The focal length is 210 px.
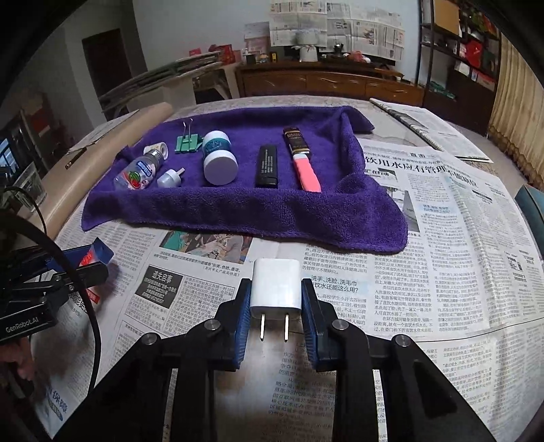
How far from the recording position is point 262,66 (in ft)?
4.948

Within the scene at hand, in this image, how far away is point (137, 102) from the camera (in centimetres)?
108.6

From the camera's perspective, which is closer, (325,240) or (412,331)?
(412,331)

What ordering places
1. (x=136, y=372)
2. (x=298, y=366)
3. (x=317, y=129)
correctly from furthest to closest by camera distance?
(x=317, y=129), (x=298, y=366), (x=136, y=372)

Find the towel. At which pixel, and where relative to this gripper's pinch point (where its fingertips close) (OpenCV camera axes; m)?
(245,211), offset (-0.025, -0.053, 0.031)

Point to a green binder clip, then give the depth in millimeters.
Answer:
(186, 140), 276 millimeters

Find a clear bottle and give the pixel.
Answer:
[139, 172]

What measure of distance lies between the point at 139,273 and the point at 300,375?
0.514ft

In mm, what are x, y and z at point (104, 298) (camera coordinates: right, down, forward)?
(-163, 63, 142)

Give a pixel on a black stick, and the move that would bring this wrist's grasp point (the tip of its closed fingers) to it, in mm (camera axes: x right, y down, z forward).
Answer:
(267,167), offset (-10, -104, 79)

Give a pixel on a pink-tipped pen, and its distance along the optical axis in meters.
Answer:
(304, 163), 0.206 meters

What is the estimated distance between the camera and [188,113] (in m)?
0.460

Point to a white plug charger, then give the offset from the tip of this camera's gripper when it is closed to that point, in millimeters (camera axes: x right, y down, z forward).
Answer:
(276, 289), offset (-1, -7, -25)

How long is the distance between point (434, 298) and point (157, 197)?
24.8 centimetres

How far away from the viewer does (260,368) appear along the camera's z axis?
109mm

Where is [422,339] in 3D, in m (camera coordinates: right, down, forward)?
(0.101, 0.073, 0.104)

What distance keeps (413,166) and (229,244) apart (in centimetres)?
24.3

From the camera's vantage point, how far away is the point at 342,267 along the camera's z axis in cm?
14.8

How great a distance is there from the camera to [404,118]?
31.9 cm

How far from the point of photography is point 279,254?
160mm

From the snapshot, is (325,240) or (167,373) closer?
(167,373)

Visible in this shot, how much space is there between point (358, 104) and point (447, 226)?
0.368 metres

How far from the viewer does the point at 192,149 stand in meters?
0.274
